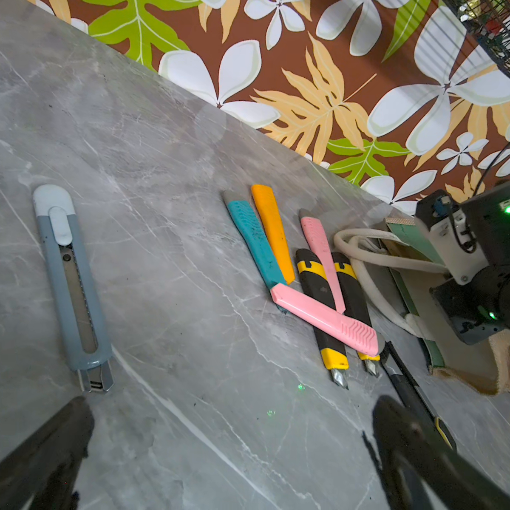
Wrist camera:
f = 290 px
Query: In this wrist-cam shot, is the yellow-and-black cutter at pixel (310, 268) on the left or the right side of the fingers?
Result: right
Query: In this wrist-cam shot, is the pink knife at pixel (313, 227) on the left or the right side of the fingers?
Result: right
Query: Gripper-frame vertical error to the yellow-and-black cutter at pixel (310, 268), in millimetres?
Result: down: 93
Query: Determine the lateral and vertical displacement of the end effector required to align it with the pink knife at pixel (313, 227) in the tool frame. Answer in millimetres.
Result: right: 123, then down: 72
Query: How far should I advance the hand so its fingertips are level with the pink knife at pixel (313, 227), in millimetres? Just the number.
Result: 330
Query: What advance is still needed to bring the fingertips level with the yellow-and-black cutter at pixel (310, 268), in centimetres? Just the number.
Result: 25.3
